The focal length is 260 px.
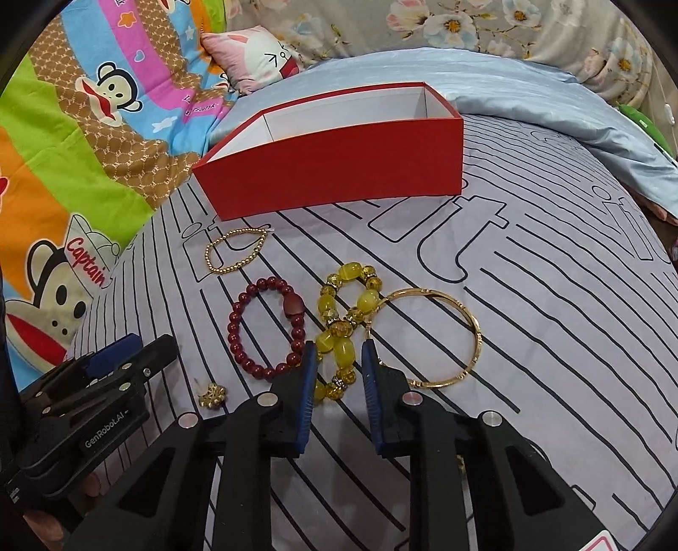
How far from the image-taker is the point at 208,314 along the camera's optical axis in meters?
0.17

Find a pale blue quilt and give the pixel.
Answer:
(530, 80)

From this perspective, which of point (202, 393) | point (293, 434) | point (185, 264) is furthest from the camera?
point (185, 264)

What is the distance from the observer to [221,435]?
0.197 ft

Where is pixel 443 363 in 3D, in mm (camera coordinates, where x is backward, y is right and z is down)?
(-117, 50, 38)

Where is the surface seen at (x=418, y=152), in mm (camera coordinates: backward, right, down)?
(-164, 55, -94)

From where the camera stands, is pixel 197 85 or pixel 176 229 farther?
pixel 197 85

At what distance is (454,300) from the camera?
0.14m

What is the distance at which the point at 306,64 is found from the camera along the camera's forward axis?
2.785ft

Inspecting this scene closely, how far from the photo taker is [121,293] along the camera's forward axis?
217 mm

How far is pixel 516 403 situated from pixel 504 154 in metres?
0.25

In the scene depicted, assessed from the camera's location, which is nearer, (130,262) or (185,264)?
(185,264)

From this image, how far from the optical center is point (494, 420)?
5.8 centimetres

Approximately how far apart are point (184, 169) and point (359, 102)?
34.3 centimetres

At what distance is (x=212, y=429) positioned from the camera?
0.06 m

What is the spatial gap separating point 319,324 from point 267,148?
134 mm

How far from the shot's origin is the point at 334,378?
0.402ft

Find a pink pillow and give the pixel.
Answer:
[254, 54]

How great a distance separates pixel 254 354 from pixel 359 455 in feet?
0.27
